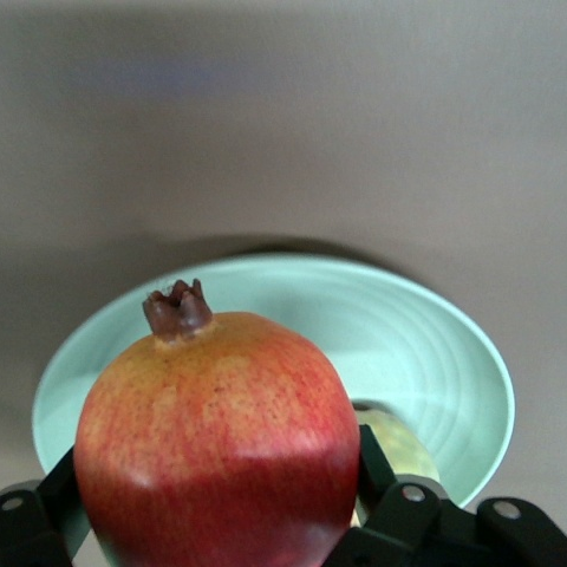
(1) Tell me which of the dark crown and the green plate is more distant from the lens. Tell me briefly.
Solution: The farther one is the green plate.
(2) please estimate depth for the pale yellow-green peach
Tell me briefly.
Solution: 22.2 cm, roughly.
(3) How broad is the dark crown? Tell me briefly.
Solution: It measures about 1.6 cm.
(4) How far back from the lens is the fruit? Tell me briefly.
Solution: That's 10.2 cm.
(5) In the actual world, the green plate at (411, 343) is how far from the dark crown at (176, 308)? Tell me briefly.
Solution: Approximately 12.6 cm.
